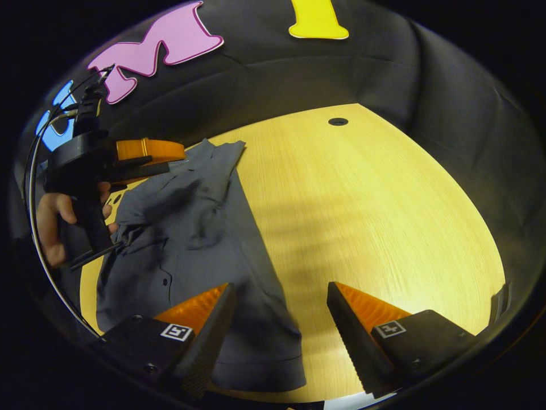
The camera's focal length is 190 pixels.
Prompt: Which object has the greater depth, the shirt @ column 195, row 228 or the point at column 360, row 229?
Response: the shirt @ column 195, row 228

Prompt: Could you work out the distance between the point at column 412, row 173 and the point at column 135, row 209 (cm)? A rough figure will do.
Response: 60 centimetres

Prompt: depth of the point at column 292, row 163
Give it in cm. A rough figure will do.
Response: 37 centimetres

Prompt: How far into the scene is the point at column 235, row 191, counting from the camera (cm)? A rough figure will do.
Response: 34 centimetres

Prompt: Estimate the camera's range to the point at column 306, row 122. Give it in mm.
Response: 477 millimetres

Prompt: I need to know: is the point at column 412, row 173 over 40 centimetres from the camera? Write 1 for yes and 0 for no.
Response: 0

